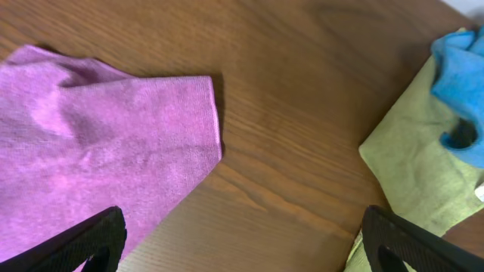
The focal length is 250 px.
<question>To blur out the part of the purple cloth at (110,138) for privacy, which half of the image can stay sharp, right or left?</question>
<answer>right</answer>
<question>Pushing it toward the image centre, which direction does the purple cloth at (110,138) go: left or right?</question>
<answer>right</answer>
